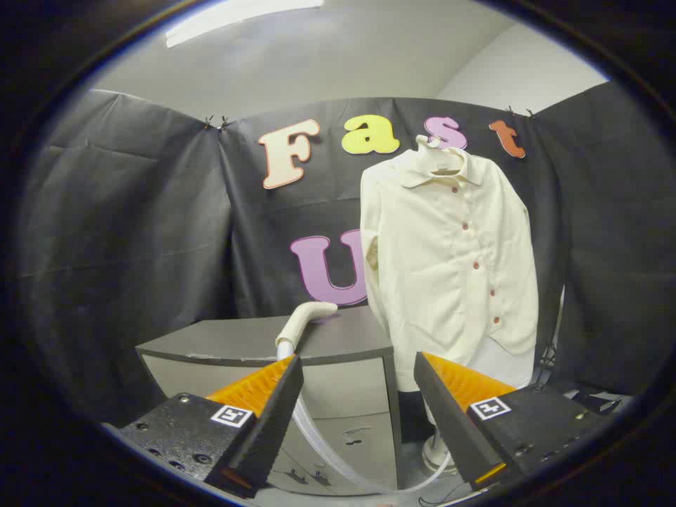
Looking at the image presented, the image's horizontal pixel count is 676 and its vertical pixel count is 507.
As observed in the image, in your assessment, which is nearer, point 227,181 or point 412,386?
point 412,386

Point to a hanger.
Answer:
[422,143]

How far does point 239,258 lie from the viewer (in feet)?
2.785

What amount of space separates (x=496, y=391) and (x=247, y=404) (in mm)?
120

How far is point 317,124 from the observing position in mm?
857

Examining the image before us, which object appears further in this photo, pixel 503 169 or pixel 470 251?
pixel 503 169

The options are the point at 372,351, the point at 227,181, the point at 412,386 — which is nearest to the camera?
the point at 372,351

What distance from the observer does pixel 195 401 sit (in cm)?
6.7

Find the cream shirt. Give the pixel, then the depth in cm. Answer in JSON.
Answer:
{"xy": [450, 267], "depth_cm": 44.0}

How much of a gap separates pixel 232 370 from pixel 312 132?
977 millimetres

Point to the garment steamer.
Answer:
(306, 317)

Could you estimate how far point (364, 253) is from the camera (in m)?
0.485

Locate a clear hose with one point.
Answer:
(325, 451)

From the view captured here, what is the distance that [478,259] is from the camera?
438 millimetres

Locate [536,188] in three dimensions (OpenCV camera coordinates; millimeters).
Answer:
(945, -385, 768)

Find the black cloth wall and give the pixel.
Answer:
(122,233)

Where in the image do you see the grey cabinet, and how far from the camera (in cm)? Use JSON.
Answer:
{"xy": [270, 345], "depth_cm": 38.7}

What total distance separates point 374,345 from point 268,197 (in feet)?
2.497

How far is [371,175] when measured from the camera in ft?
1.693

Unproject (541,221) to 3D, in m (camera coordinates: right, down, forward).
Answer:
(0.931, -0.187, 0.748)

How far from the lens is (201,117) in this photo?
839 millimetres

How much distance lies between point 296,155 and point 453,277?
2.592 feet

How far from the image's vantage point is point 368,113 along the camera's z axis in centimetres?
84.6
